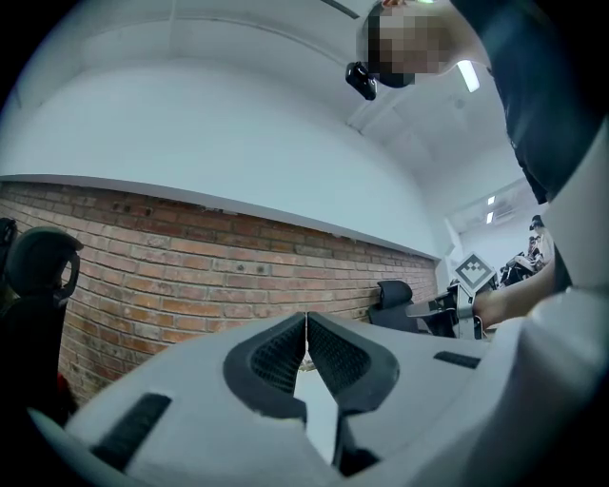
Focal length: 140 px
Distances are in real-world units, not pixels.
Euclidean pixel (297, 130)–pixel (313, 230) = 71 centimeters
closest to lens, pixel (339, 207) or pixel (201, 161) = pixel (201, 161)
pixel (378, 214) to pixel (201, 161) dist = 111 centimeters
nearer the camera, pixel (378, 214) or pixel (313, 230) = pixel (313, 230)
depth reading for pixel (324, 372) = 8 centimeters
